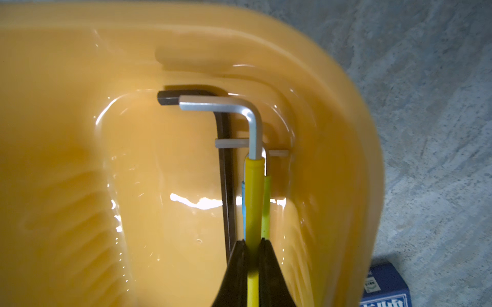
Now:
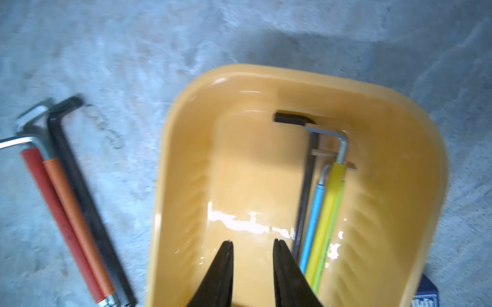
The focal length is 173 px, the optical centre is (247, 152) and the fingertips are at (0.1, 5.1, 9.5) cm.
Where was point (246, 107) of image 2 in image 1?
[124, 91]
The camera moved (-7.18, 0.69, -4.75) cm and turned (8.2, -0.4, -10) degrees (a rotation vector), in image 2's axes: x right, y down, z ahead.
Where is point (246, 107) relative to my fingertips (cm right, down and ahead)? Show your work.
In image 1: (124, 91)
Lens distortion: small
With the camera's turn undone = (124, 91) rotated by (-8.2, 0.4, 10) degrees = (141, 99)
Parallax in x = 141 - 246 = -105 px
Pixels from centre = 141 - 247 = -106 px
Depth = (focal length * move right - pixels from centre * move ahead) / parallax = (173 * (-7.18) - (-106) * (-4.75)) / (-105) = (-1242.14 - 503.5) / (-105) = -1745.64 / (-105) = 16.6 cm
Right of the camera: about -0.1 cm
Down from the camera: about -4.0 cm
From the fingertips = (right, down, depth) - fingertips = (-0.1, -4.0, 16.6) - (0.1, 5.1, 9.5) = (-0.2, -9.1, 7.1) cm
Between the fingers? no
